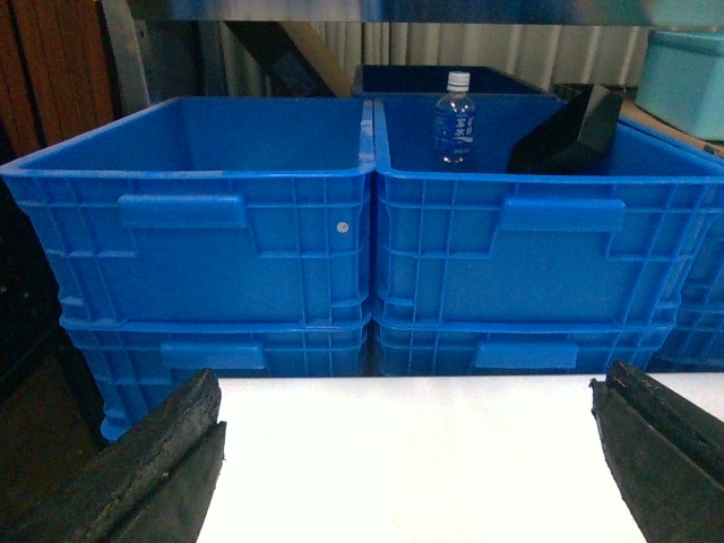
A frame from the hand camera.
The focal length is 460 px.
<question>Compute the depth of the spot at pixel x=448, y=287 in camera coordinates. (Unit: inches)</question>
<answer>Its depth is about 17.0 inches.</answer>
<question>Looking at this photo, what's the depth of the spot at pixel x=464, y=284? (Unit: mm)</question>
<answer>Somewhere near 431 millimetres.</answer>
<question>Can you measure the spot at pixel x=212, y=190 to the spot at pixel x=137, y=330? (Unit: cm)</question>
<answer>Roughly 16.6 centimetres in a straight line.</answer>
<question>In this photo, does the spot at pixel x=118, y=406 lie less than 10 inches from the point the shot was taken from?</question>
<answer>No</answer>
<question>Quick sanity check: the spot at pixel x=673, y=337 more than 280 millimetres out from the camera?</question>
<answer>Yes</answer>
